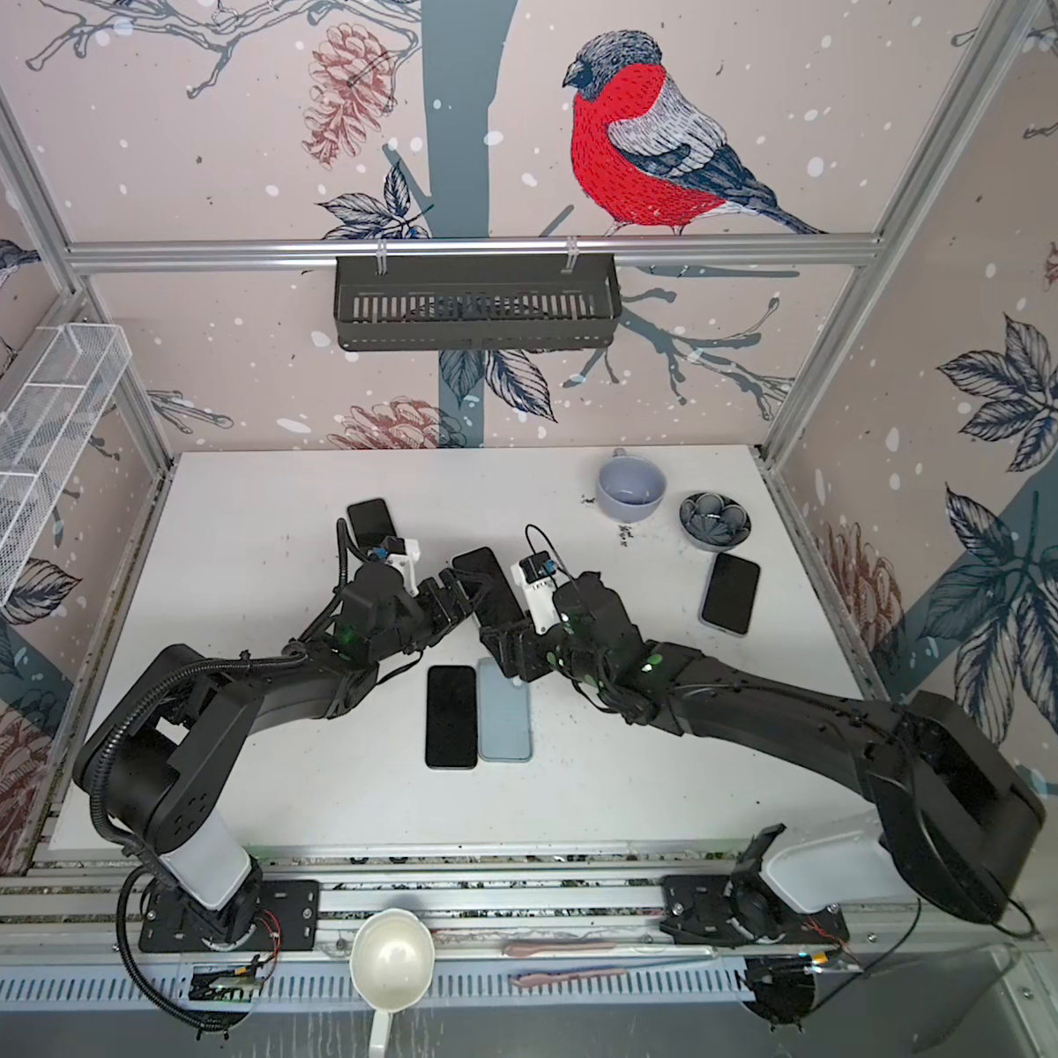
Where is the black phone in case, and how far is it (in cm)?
(452, 725), 88.6 cm
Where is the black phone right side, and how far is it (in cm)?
(733, 581), 107.5 cm
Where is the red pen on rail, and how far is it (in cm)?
(534, 979), 68.7 cm
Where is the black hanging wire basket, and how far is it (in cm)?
(406, 303), 110.4 cm
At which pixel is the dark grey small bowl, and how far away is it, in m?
(708, 519), 1.114 m
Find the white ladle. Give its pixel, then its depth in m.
(393, 952), 0.713 m
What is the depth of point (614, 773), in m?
0.855
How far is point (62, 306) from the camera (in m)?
0.964
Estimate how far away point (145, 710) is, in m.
0.488
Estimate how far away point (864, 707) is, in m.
0.492
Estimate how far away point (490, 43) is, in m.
0.800
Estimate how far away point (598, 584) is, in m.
0.678
